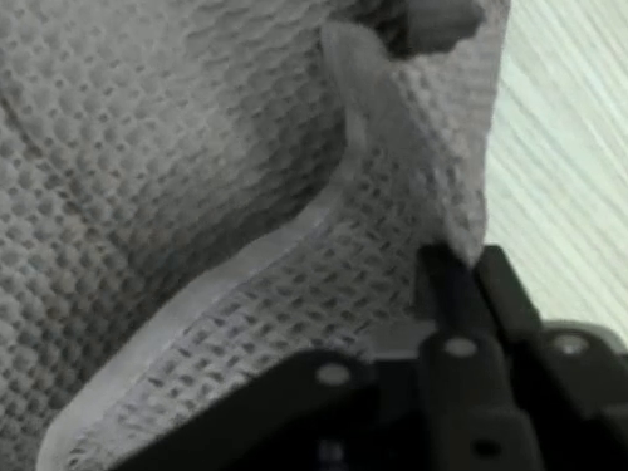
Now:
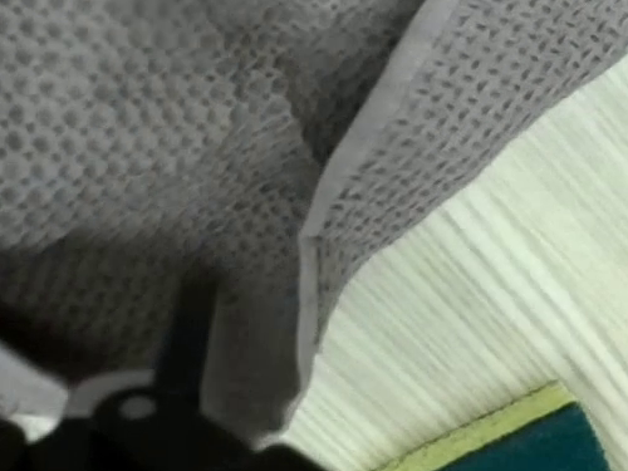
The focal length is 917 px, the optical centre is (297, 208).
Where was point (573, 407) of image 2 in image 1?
out of view
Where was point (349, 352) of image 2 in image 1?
out of view
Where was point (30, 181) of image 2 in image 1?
out of view
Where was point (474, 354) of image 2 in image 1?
out of view
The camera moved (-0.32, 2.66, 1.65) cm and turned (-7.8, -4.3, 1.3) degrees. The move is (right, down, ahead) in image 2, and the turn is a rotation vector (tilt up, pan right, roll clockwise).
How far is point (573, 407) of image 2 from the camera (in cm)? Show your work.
Match in image 1: out of view, so can't triangulate
Depth by eye ≈ 27.2 cm
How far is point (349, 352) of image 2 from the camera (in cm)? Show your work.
Match in image 1: out of view, so can't triangulate
Depth by eye ≈ 26.3 cm
